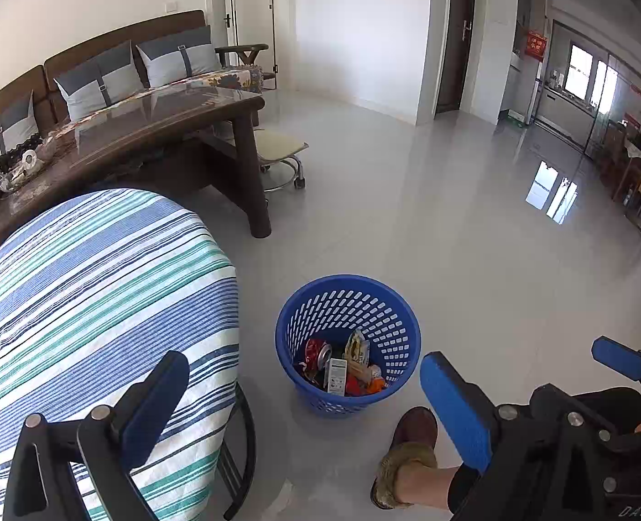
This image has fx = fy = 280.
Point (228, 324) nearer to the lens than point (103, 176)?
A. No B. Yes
B
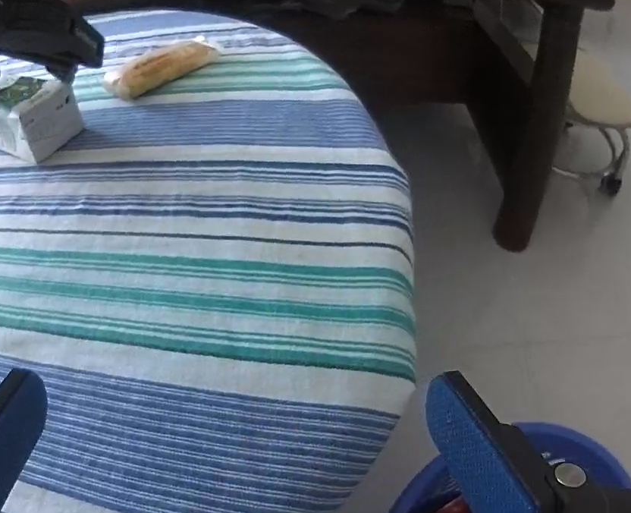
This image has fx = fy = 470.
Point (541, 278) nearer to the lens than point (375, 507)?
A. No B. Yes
A
